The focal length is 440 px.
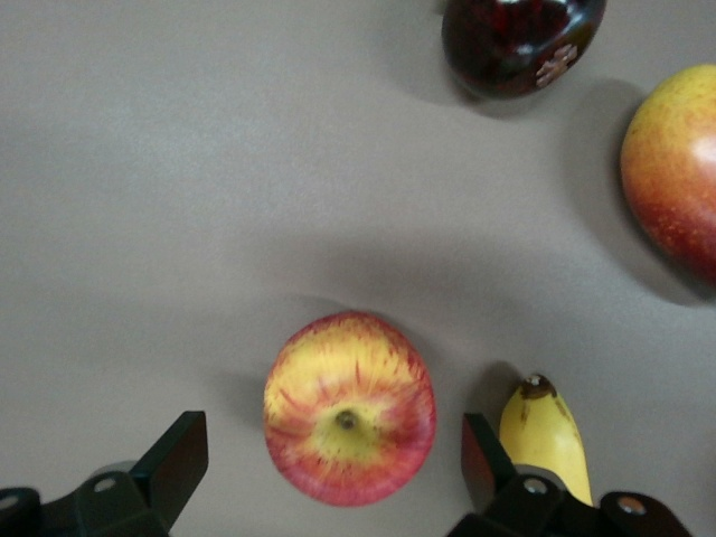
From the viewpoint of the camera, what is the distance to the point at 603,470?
0.23 metres

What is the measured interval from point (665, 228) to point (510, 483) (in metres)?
0.14

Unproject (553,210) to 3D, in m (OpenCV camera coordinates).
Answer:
(0.095, -0.031, 0.213)

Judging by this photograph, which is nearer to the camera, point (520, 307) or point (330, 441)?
point (330, 441)

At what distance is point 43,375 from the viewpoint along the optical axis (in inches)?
8.75

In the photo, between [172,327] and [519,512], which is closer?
[519,512]

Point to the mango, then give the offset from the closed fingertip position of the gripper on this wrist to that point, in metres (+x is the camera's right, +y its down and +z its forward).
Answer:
(677, 168), offset (0.137, -0.104, 0.007)

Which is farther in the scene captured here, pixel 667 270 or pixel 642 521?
pixel 667 270

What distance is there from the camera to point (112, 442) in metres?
0.23

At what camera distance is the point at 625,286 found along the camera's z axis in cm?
21.8

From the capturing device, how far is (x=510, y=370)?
224 millimetres

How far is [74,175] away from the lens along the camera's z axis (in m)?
0.21

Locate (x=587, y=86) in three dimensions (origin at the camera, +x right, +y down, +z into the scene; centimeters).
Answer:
(10.8, -8.9, 20.6)

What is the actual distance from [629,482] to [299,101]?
0.26 metres

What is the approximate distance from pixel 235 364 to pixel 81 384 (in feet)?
0.27

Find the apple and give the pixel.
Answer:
[349, 407]

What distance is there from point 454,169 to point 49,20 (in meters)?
0.20

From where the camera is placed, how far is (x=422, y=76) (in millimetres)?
205

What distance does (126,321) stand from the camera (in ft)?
0.72

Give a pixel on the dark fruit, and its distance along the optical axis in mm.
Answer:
(517, 40), 159 mm
